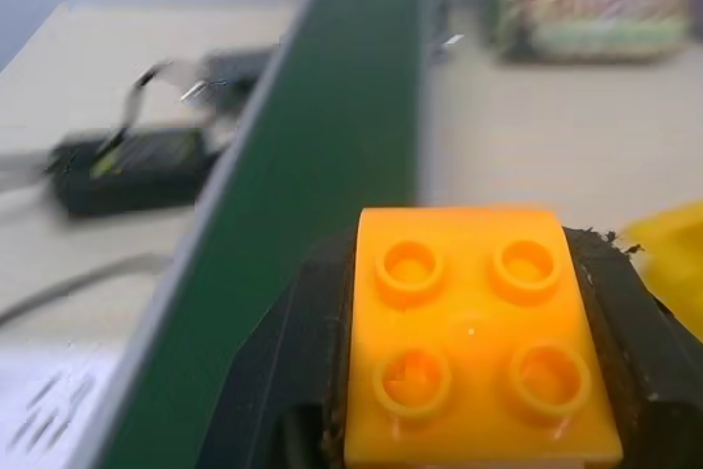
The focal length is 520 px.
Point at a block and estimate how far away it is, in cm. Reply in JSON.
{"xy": [475, 347], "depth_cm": 6.8}
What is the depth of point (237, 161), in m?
0.248
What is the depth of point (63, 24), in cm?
51.9
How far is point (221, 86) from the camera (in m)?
0.385
